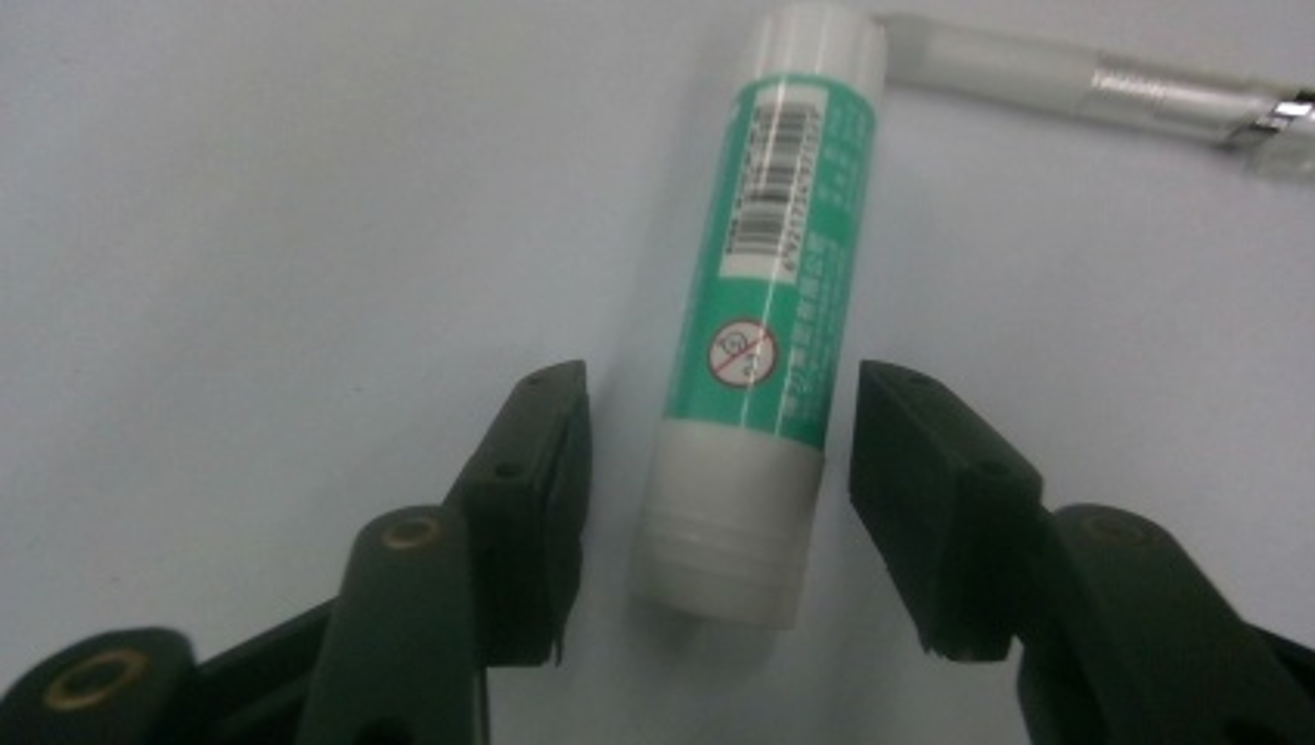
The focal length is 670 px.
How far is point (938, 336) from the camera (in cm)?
12.1
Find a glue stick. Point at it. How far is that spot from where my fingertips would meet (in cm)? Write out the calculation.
Where the fingertips would meet: at (719, 411), depth ~ 11.2 cm
Glue stick: at (717, 560), depth ~ 9.0 cm
Ahead = object depth - fingertip depth = 9.0 - 11.2 = -2.2 cm
Right of the fingertips ~ -0.2 cm
Down from the fingertips ~ 1.9 cm
Straight-line distance = sqrt(ahead**2 + right**2 + down**2) = sqrt((-2.2)**2 + (-0.2)**2 + 1.9**2) = 2.9 cm
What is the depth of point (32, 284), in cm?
11.9
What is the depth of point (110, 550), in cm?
11.1
